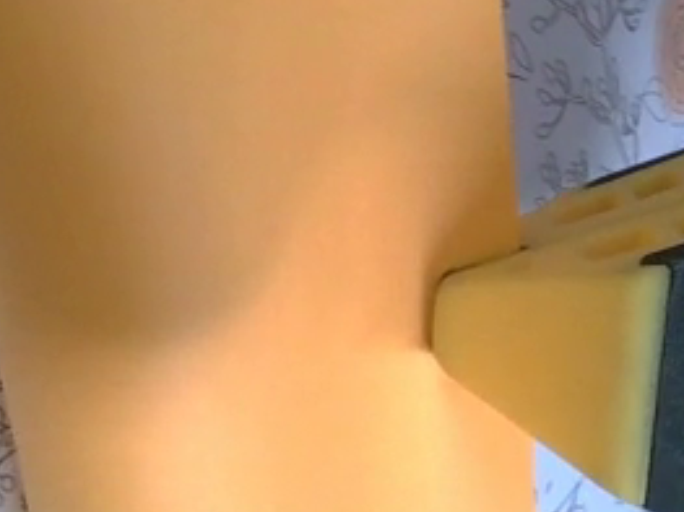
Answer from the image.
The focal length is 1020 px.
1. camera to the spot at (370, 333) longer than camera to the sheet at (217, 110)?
Yes
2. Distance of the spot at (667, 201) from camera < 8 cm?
No
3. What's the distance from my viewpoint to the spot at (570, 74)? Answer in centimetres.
22.8 cm
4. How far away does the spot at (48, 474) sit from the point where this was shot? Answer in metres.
0.128 m
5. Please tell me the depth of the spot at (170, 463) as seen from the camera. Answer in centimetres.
12.9 cm
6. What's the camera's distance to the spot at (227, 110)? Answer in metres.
0.123 m
